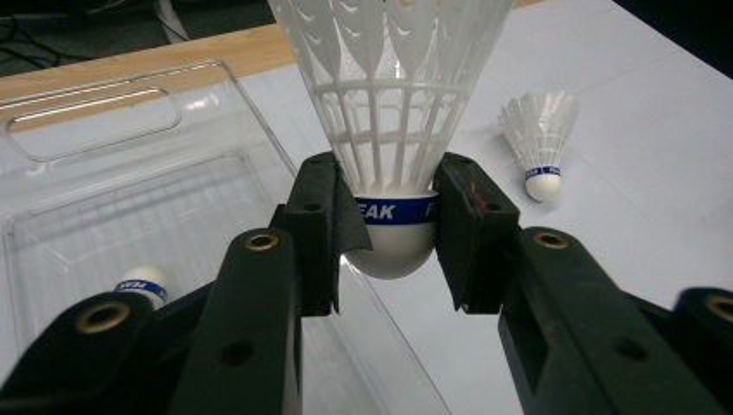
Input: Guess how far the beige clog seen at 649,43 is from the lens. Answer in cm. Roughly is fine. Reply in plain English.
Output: I can't answer that: there isn't a beige clog in the photo.
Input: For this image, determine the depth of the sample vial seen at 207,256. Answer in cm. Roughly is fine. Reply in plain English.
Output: This photo doesn't show any sample vial.
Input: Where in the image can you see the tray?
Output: 127,223
